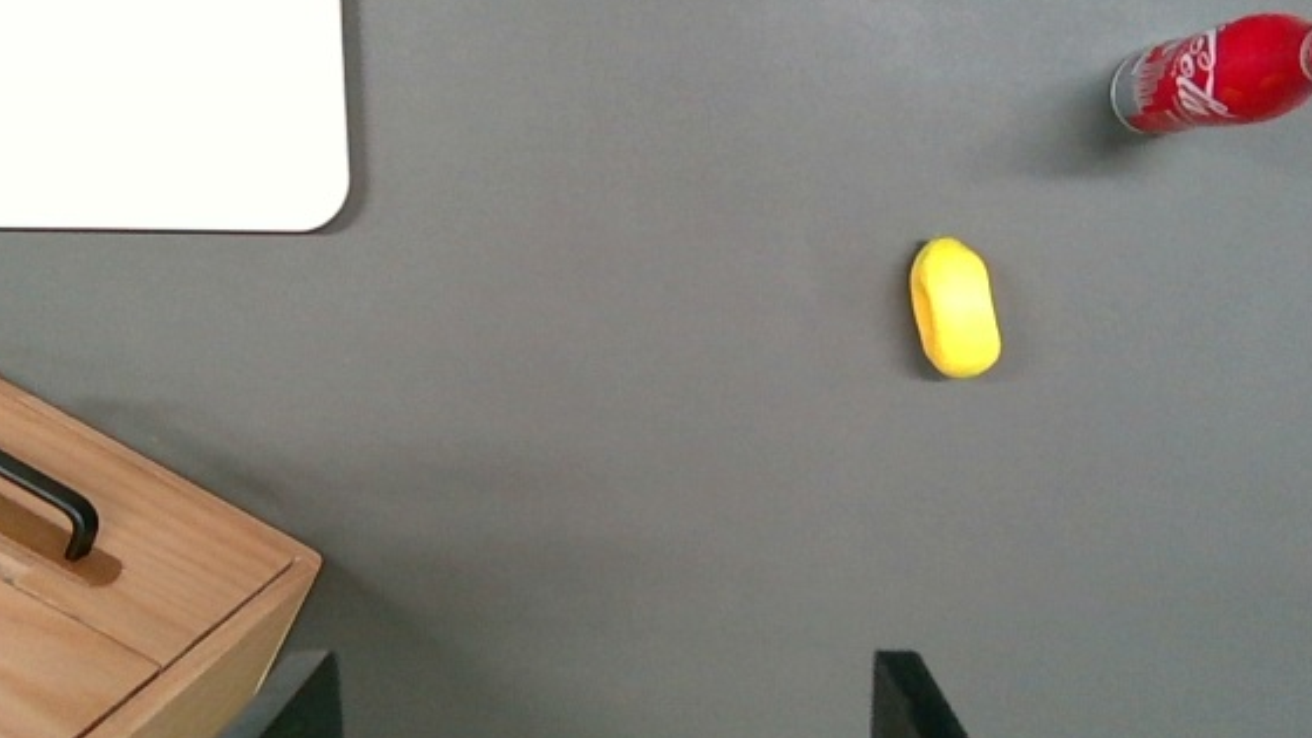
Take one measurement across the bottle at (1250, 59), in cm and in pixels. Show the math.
Real size ≈ 4.8 cm
Opposite edges: (1241, 20), (1265, 118)
Size in pixels = √((1265 - 1241)² + (118 - 20)²) = 101 px
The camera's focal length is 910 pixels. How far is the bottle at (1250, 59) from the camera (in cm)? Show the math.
Depth = focal length × real size / size in pixels = 910 × 4.8 / 101 = 43.2 cm
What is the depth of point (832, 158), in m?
0.56
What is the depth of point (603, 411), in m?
0.59
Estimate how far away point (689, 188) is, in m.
0.56
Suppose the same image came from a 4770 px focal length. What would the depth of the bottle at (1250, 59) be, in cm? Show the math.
Depth = focal length × real size / size in pixels = 4770 × 4.8 / 101 = 226.7 cm
